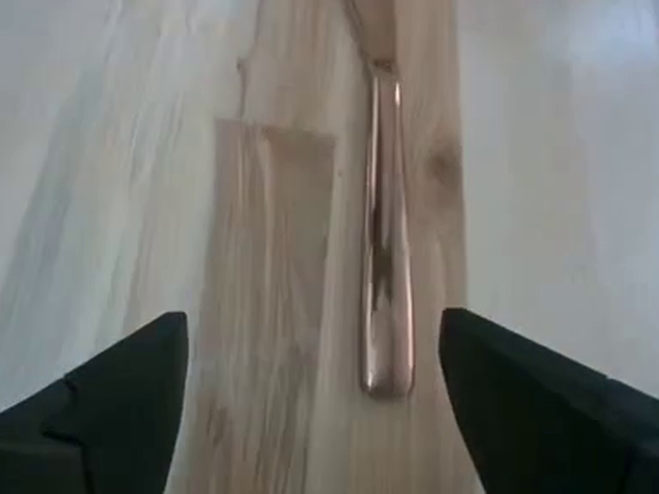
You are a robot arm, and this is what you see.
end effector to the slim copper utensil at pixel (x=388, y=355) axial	4.2 cm.
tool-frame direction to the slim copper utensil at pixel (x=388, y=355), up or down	Down.
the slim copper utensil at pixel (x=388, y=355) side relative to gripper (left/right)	Right.
